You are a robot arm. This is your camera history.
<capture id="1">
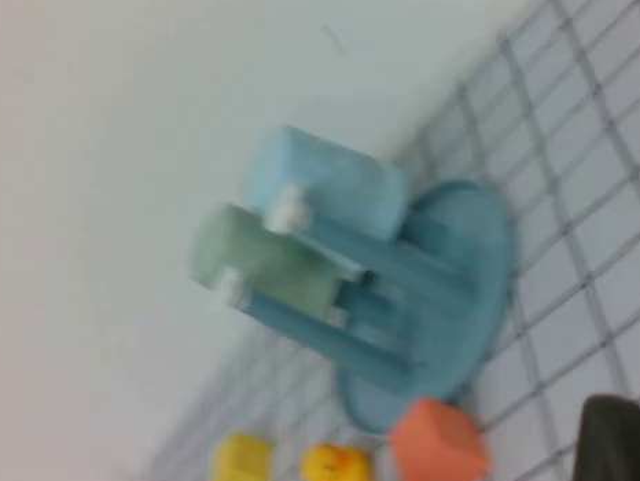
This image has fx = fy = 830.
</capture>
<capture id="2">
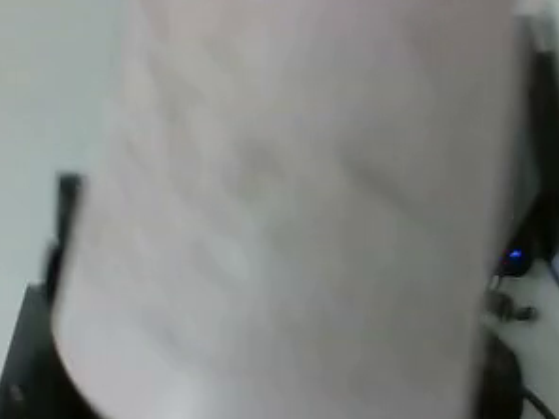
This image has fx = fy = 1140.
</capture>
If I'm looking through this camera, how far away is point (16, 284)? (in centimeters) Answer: 114.7
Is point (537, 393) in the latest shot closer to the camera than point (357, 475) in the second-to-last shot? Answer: no
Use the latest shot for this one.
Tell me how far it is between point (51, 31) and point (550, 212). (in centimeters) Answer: 51.2
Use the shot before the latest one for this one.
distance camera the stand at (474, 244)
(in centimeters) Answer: 48.1
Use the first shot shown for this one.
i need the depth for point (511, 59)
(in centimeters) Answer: 53.1
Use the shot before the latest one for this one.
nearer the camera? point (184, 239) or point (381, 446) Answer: point (381, 446)
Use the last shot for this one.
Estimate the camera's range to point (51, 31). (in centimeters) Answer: 109.8
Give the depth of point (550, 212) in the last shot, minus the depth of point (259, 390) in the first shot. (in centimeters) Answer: 18.4
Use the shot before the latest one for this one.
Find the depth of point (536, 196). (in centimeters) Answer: 45.5
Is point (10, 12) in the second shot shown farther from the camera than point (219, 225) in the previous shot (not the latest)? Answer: yes
